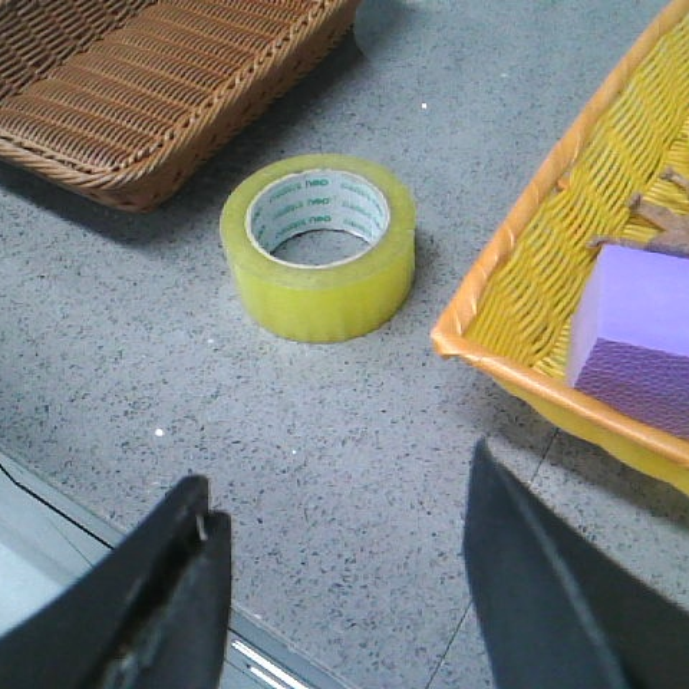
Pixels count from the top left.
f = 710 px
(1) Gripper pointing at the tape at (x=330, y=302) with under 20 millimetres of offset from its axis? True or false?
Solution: False.
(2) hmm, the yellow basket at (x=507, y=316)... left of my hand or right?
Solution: Right.
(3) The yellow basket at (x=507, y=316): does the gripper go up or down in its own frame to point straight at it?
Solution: Down.
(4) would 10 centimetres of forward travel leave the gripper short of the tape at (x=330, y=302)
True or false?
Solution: True.
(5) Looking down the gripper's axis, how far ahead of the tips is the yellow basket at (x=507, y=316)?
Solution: Approximately 227 millimetres.
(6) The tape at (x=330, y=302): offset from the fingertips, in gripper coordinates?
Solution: 4 millimetres to the left, 49 millimetres down and 260 millimetres forward.
